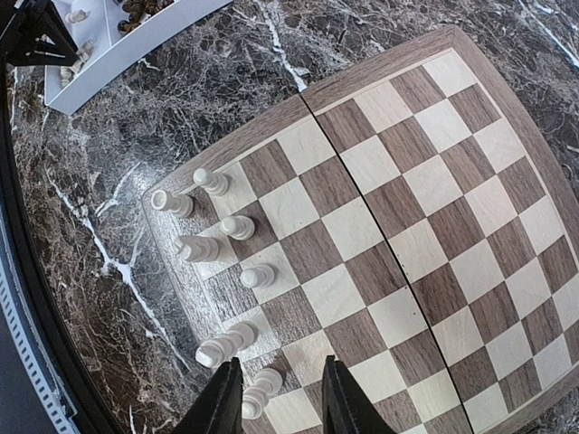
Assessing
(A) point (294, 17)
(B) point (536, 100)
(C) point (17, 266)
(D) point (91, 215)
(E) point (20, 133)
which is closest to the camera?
(B) point (536, 100)

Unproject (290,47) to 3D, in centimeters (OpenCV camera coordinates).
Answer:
(0.8, -14.6, 23.9)

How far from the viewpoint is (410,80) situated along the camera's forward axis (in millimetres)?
188

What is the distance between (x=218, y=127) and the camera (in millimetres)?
244

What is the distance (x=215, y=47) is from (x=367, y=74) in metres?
0.149

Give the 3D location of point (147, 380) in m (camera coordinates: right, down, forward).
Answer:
(-0.117, 0.143, 0.231)

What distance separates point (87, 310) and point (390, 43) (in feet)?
1.208

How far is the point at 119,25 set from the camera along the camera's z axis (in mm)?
283

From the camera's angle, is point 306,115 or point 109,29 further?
point 109,29

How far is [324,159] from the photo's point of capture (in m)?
0.194

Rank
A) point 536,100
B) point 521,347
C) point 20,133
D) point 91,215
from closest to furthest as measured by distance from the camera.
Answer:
point 521,347 < point 536,100 < point 91,215 < point 20,133

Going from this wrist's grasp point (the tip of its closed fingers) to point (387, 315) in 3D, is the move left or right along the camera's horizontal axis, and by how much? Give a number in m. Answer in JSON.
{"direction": "right", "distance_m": 0.064}

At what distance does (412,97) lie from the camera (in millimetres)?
186

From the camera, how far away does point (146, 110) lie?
0.265 meters

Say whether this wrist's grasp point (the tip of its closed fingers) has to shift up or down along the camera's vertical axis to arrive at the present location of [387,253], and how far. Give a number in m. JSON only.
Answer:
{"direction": "up", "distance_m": 0.030}

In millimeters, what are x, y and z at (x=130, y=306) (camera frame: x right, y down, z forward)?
(-132, 78, 243)

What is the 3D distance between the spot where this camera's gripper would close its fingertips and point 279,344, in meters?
0.097

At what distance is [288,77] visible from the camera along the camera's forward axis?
0.773 ft

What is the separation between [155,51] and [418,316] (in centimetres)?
33.5

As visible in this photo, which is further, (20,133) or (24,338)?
(20,133)

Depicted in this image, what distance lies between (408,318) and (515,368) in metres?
0.089

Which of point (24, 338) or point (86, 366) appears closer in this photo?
point (86, 366)

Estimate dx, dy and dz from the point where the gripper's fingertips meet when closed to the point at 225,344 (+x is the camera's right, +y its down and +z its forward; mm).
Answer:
(-30, 15, 60)

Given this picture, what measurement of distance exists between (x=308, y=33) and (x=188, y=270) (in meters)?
0.217

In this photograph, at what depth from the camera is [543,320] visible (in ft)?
0.482

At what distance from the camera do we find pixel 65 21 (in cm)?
32.8

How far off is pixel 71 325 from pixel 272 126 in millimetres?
278
